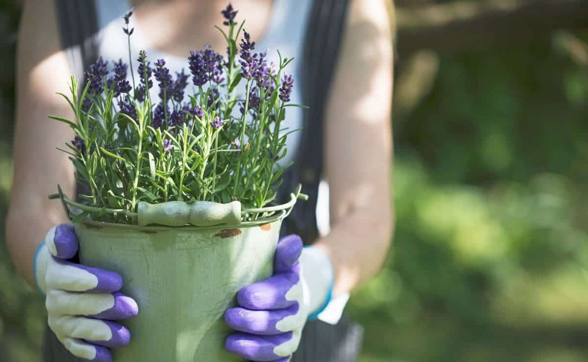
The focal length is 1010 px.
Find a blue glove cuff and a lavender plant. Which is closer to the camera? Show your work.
Blue glove cuff: pixel (329, 293), depth: about 116.7 cm
Lavender plant: pixel (182, 129), depth: about 93.4 cm
Comparison: 93.4 < 116.7
Closer to the camera: lavender plant
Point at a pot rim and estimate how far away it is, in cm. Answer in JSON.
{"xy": [185, 227], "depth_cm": 92.8}
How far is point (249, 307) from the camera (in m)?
0.978
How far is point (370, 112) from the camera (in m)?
1.340
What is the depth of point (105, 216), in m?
0.949
